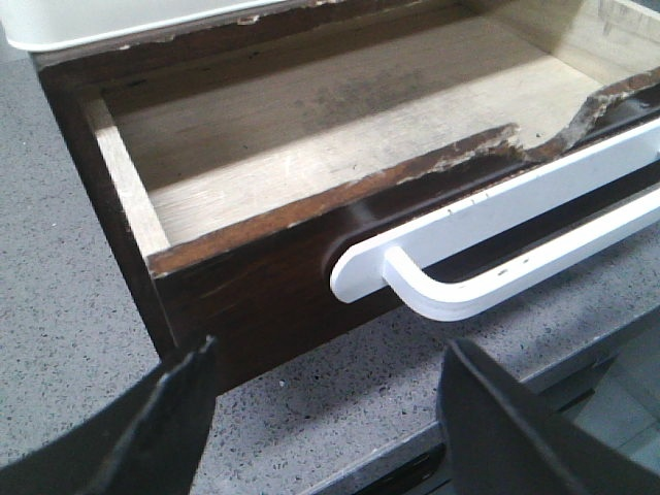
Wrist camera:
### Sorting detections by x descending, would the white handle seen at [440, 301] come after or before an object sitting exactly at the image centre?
before

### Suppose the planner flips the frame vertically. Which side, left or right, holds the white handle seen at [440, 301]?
right

